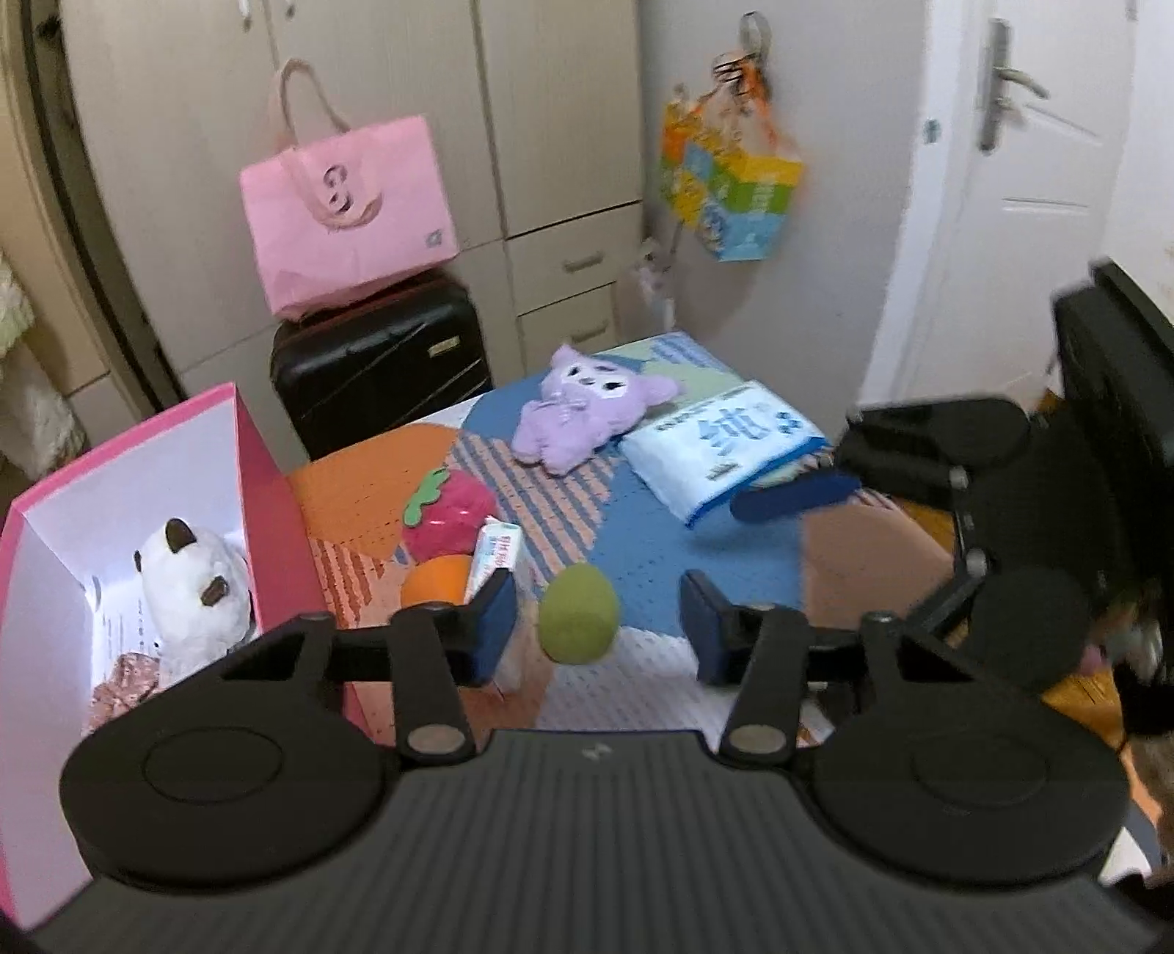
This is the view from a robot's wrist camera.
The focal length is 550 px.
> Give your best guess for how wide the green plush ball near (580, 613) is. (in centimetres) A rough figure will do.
roughly 4cm
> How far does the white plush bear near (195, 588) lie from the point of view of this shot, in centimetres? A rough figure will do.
roughly 23cm
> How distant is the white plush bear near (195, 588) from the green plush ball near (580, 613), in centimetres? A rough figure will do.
roughly 21cm
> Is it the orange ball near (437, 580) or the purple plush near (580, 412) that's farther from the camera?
the purple plush
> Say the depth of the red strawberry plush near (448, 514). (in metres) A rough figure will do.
roughly 0.29m
